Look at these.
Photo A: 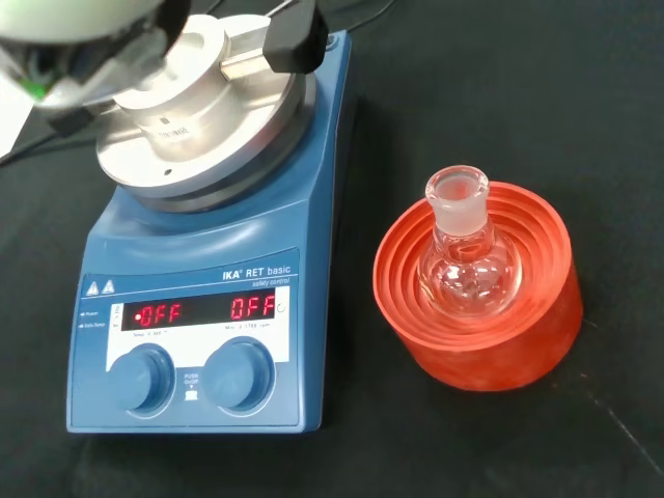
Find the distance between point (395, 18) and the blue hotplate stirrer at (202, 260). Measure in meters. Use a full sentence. The estimated distance from the blue hotplate stirrer at (202, 260) to point (395, 18) is 0.272 m.
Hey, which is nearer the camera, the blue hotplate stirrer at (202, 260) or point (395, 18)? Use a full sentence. For the blue hotplate stirrer at (202, 260) versus point (395, 18), closer to the camera is the blue hotplate stirrer at (202, 260).
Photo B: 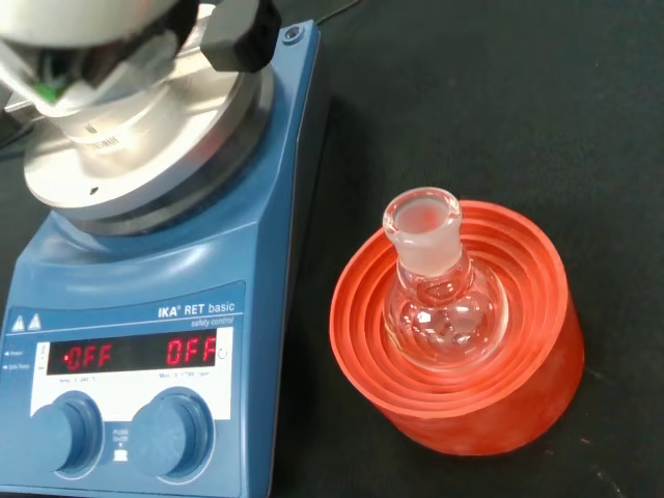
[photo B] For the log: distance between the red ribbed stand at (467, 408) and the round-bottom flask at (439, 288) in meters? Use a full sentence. Measured in 3D, the distance from the red ribbed stand at (467, 408) to the round-bottom flask at (439, 288) is 0.043 m.
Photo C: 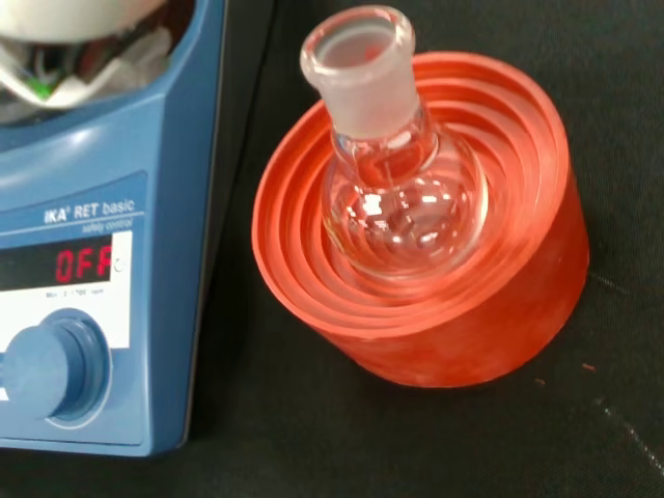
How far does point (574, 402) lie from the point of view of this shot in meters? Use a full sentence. The camera sees point (574, 402) at a depth of 0.179 m.
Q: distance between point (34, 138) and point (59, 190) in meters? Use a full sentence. The vector from point (34, 138) to point (59, 190) has a length of 0.030 m.
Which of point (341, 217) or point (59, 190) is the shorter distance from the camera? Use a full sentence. From the camera's viewpoint, the closer of point (341, 217) and point (59, 190) is point (341, 217).
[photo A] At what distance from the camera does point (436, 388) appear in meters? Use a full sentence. The z-distance from the camera to point (436, 388) is 0.323 m.
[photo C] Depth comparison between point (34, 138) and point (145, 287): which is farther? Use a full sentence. Looking at point (34, 138) and point (145, 287), the one further back is point (34, 138).
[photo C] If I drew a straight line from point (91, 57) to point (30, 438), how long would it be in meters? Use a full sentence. Going straight from point (91, 57) to point (30, 438) covers 0.139 m.
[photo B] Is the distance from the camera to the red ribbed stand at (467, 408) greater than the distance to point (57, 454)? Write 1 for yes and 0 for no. 0
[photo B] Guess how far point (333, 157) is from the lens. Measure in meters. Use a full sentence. Looking through the camera, point (333, 157) is about 0.386 m away.
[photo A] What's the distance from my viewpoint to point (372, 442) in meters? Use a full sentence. The distance between the lens and point (372, 442) is 0.321 m.
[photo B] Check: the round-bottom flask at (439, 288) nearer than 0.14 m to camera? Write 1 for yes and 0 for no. 0
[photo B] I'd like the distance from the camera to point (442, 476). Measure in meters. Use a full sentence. The range from the camera to point (442, 476) is 0.257 m.
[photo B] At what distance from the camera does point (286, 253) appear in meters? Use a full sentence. Point (286, 253) is at a depth of 0.307 m.
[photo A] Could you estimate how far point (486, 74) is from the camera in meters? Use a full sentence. As far as I can tell, point (486, 74) is 0.434 m from the camera.
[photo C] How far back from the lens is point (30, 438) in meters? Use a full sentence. Point (30, 438) sits 0.224 m from the camera.
